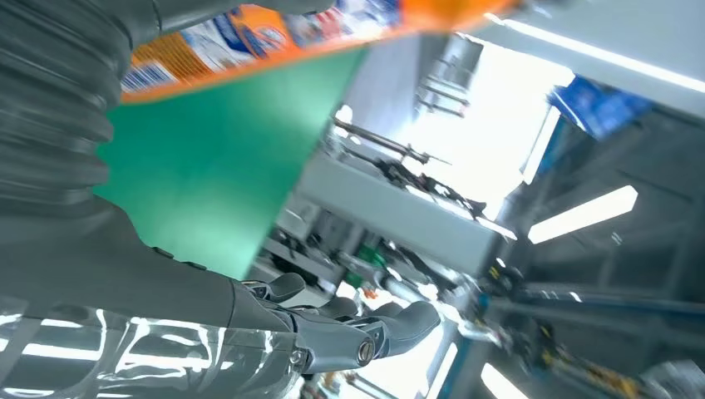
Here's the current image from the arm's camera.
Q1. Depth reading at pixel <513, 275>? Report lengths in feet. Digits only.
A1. 5.6

